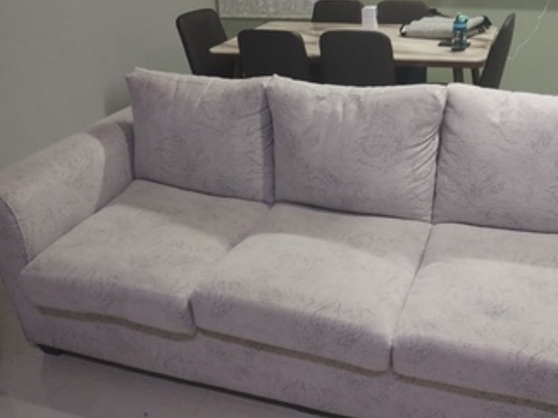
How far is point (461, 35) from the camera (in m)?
3.768
